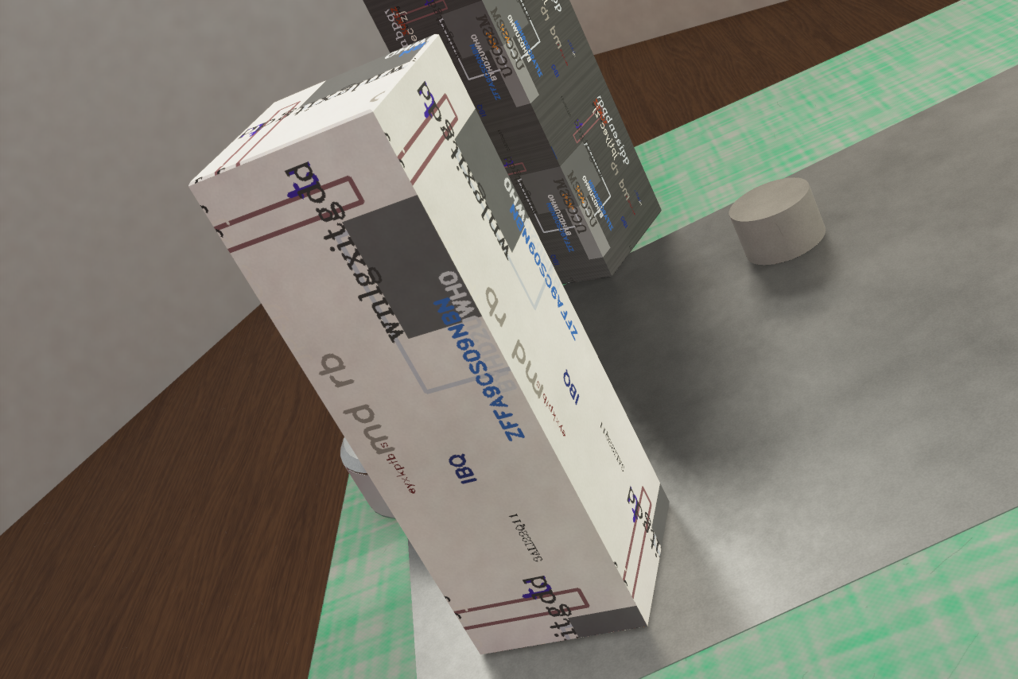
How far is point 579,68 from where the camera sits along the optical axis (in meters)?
0.649

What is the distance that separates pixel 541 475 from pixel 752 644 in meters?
0.086

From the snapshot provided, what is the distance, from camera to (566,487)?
0.377 m

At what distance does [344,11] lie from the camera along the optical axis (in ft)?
12.481

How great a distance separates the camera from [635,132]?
327.3cm

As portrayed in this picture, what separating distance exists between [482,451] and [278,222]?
0.097 metres

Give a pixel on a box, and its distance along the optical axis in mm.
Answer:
(444, 347), 359 mm

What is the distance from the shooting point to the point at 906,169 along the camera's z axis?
0.607 metres

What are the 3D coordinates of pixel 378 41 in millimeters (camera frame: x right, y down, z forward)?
(-433, -986, 3907)

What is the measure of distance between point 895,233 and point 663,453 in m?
0.168

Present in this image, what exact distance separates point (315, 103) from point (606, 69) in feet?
12.157

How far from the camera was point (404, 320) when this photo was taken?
357mm

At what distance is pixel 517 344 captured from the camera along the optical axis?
0.367m

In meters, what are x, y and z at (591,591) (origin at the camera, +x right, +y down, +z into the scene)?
(0.028, 0.085, 0.399)

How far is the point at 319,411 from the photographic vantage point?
2.624m

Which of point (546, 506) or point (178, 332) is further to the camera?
point (178, 332)

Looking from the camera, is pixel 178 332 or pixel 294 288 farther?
pixel 178 332

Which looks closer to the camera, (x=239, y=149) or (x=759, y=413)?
(x=239, y=149)
